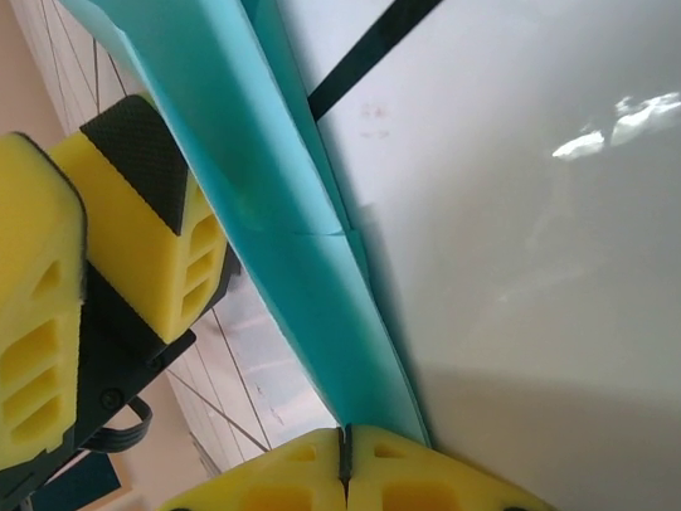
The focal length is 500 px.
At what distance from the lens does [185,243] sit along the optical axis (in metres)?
0.107

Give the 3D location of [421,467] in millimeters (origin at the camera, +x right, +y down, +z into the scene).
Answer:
(12, 31, 72)

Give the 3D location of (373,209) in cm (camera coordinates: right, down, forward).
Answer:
(0.5, -0.7, 7.4)

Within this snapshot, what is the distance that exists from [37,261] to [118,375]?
0.076m

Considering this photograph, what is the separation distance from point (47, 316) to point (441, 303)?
61mm

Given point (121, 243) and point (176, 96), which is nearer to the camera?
point (176, 96)

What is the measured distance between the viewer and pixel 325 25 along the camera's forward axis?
0.068 meters

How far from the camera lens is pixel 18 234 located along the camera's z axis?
0.069 metres

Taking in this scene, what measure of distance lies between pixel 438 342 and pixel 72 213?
0.056m

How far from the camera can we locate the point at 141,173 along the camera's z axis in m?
0.098

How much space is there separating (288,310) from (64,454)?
0.216 ft

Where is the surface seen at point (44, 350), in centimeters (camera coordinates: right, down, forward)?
(-5.1, 1.6, 8.4)

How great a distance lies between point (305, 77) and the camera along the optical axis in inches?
3.03

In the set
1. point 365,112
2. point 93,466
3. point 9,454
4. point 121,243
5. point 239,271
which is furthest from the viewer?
point 93,466

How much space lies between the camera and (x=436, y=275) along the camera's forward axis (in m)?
0.066

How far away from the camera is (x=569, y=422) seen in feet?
0.178

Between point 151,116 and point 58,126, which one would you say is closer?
point 151,116

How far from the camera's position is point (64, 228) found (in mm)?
71

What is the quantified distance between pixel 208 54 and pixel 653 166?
2.50 inches

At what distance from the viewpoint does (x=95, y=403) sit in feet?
0.422

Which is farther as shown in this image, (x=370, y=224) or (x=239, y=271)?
(x=239, y=271)

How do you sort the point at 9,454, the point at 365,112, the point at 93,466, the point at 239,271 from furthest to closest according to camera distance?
the point at 93,466, the point at 239,271, the point at 9,454, the point at 365,112

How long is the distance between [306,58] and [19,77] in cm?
76.9
